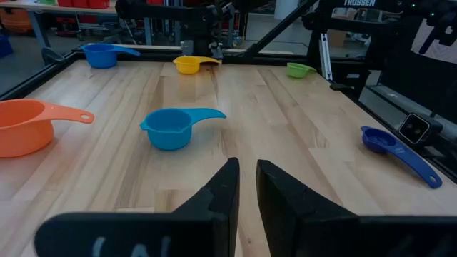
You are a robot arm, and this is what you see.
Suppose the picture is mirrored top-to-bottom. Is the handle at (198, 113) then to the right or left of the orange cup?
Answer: Right
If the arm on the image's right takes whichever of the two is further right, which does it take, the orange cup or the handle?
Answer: The handle
